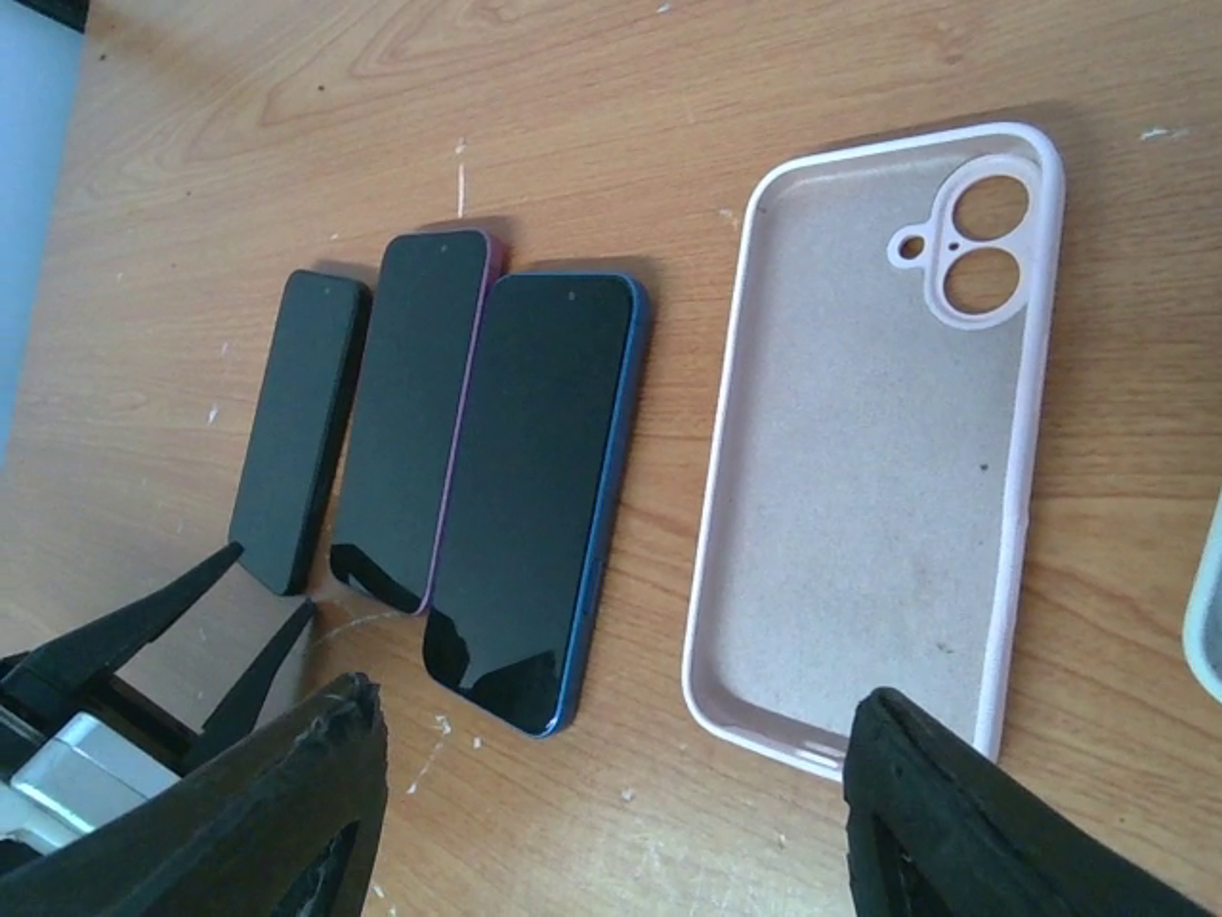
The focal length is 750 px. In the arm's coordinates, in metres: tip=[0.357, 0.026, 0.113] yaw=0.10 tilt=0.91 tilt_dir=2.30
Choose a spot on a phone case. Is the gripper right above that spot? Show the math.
Phone case: pixel (863, 526)
Spot straight below the gripper: (885, 666)
Gap right in the image ≈ -0.002 m
Gap up in the image ≈ 0.032 m
Image right, in the arm's axes = (cos(yaw), sin(yaw)) = (cos(0.10), sin(0.10)) = (0.995, 0.100)
Image up, in the arm's axes = (-sin(yaw), cos(yaw)) = (-0.100, 0.995)
Move = gap right × image right + gap up × image up = -0.002 × (0.995, 0.100) + 0.032 × (-0.100, 0.995) = (-0.005, 0.032) m
Target = tip + move = (0.357, 0.026) + (-0.005, 0.032) = (0.352, 0.058) m
Distance to move = √((-0.005)² + 0.032²) = 0.032 m
Lined up (within 0.02 m)? 0.032 ≥ 0.02, so no
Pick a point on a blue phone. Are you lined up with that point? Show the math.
Blue phone: pixel (541, 453)
Spot straight below the gripper: (885, 666)
Gap right in the image ≈ -0.103 m
Gap up in the image ≈ 0.064 m
Image right, in the arm's axes = (cos(yaw), sin(yaw)) = (cos(0.10), sin(0.10)) = (0.995, 0.100)
Image up, in the arm's axes = (-sin(yaw), cos(yaw)) = (-0.100, 0.995)
Move = gap right × image right + gap up × image up = -0.103 × (0.995, 0.100) + 0.064 × (-0.100, 0.995) = (-0.109, 0.053) m
Target = tip + move = (0.357, 0.026) + (-0.109, 0.053) = (0.248, 0.079) m
Distance to move = √((-0.109)² + 0.053²) = 0.121 m
Lined up (within 0.02 m)? 0.121 ≥ 0.02, so no
